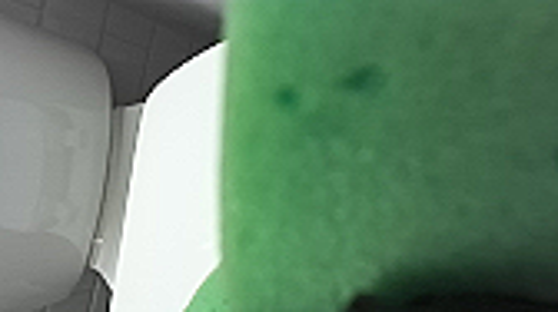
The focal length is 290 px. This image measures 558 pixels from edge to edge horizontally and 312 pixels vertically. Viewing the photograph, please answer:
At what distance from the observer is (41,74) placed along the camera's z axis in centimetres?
31.4

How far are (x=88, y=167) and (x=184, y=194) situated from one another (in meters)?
0.187

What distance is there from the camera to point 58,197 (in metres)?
0.323

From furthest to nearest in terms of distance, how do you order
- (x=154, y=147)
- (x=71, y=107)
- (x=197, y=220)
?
(x=71, y=107) → (x=154, y=147) → (x=197, y=220)

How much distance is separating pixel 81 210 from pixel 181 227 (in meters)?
0.194

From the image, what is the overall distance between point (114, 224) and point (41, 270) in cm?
9.3

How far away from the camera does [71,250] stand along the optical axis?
348 mm

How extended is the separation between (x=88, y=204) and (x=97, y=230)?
3.9 centimetres

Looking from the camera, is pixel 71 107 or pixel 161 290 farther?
pixel 71 107

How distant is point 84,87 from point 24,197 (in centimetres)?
13.6

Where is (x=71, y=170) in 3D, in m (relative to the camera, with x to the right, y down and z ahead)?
(-0.226, 0.014, 0.327)

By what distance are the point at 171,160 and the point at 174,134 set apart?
0.91 inches

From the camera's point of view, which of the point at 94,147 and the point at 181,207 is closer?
the point at 181,207

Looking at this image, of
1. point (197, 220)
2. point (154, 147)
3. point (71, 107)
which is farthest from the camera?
point (71, 107)

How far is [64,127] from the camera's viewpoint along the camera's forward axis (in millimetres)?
321

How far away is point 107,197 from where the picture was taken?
1.207ft

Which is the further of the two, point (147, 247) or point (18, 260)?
point (18, 260)

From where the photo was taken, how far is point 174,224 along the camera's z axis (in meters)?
0.231

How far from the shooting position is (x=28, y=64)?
1.013 feet

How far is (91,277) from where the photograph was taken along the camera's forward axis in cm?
61.2

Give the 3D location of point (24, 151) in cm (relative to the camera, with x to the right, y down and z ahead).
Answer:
(-25.3, -0.8, 29.6)

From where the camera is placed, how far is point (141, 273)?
25.5 cm

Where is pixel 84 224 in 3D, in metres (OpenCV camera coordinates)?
(-0.225, 0.079, 0.348)
